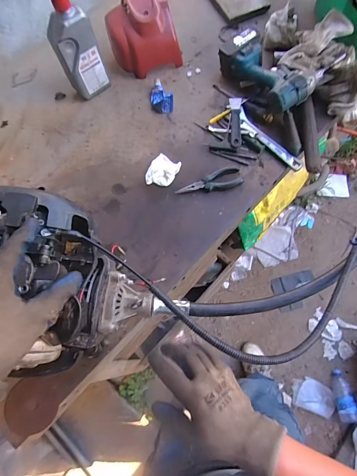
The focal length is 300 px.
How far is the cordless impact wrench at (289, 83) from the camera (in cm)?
76.6
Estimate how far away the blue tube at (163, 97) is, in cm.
78.7
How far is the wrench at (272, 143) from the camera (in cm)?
73.1
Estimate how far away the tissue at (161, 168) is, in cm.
70.7
